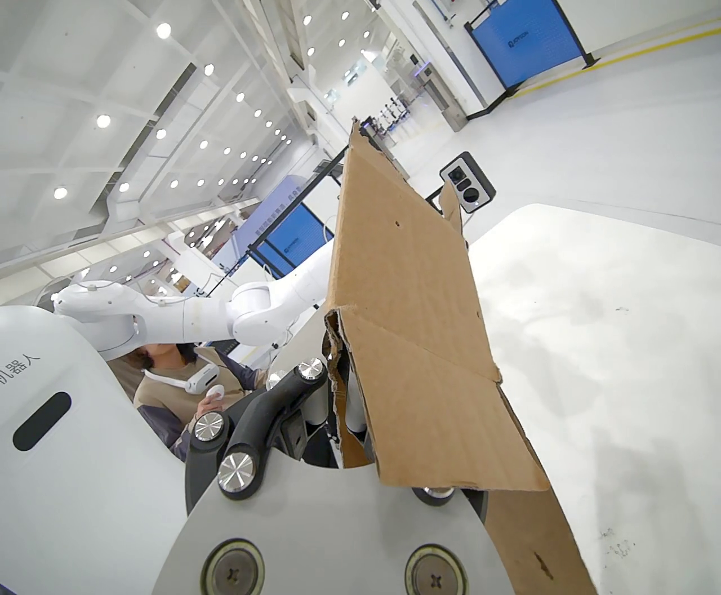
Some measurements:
What's the straight distance from the surface at x=524, y=347 over to the surface at x=80, y=465? 0.57 metres
What's the straight distance from the surface at x=197, y=74 over to the surface at x=488, y=106? 4.01 metres
What's the straight distance from the surface at x=181, y=232 over to the surface at x=548, y=174? 5.31 metres
I need to know: is the surface at x=80, y=465 over 0.1 metres from the camera? Return a boolean. true
Is it the surface at x=524, y=347 or the surface at x=181, y=232 that's closer to the camera? the surface at x=524, y=347
How far from the camera would you say the surface at x=323, y=39 is? 4.54 metres
depth of the surface at x=488, y=106 3.53 metres
I want to know how far the surface at x=548, y=174 is from the camera. 1.74 metres
